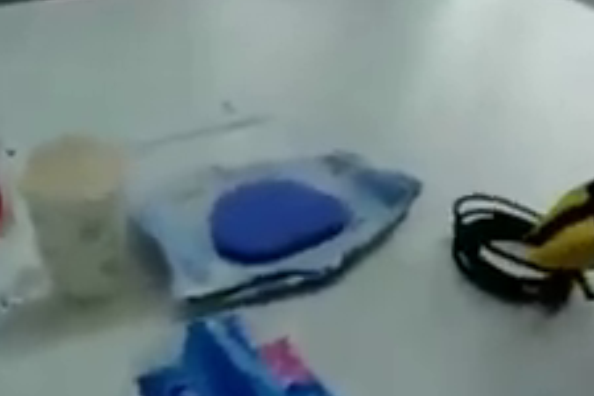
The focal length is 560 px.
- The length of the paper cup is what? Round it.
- 10 centimeters
